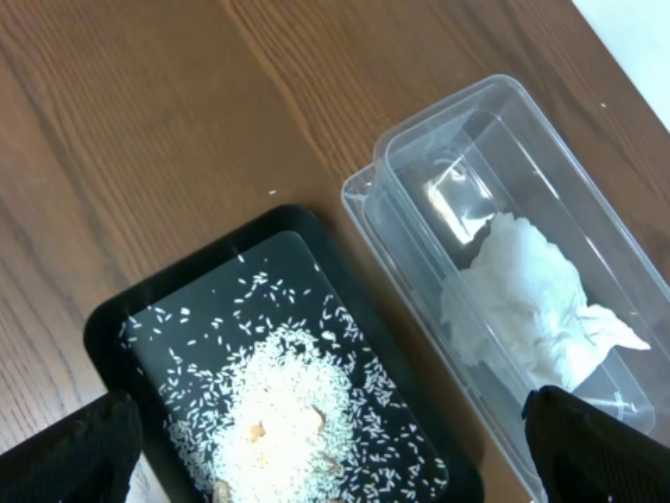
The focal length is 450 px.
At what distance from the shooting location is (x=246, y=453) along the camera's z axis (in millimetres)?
344

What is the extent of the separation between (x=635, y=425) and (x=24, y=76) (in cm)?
61.4

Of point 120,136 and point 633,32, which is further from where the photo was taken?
point 633,32

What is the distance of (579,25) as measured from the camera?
0.51m

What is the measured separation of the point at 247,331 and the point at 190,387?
60 millimetres

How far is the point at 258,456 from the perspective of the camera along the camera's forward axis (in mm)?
345

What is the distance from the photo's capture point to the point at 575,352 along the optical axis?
37.2cm

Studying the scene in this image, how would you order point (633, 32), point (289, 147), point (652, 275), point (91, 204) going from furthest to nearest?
point (633, 32) → point (289, 147) → point (91, 204) → point (652, 275)

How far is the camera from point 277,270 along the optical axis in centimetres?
38.2

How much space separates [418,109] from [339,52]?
3.76 inches

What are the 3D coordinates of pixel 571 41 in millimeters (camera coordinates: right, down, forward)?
(262, -233, 502)

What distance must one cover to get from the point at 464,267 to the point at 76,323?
0.32 m

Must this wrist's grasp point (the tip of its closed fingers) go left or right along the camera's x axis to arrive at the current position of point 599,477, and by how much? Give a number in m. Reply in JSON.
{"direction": "right", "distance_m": 0.042}

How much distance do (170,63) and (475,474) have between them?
1.454ft

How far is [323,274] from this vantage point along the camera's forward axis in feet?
1.27

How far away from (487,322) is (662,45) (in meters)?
0.37

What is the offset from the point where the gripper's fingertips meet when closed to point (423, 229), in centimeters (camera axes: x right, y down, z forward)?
(6.4, -4.9, 22.2)

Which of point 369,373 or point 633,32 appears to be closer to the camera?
point 369,373

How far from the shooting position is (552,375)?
0.37m

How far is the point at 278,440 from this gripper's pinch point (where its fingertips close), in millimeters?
282

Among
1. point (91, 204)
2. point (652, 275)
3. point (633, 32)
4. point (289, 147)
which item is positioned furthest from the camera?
point (633, 32)

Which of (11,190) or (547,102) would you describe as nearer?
(11,190)

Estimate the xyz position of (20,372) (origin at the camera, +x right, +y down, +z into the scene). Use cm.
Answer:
(-23.5, 9.0, 33.2)

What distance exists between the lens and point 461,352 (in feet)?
1.24

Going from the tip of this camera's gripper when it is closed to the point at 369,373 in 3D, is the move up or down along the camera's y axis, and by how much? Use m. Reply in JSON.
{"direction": "down", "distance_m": 0.067}

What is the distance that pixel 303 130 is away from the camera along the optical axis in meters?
0.42

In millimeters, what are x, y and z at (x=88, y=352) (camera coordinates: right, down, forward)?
(-176, 72, 319)
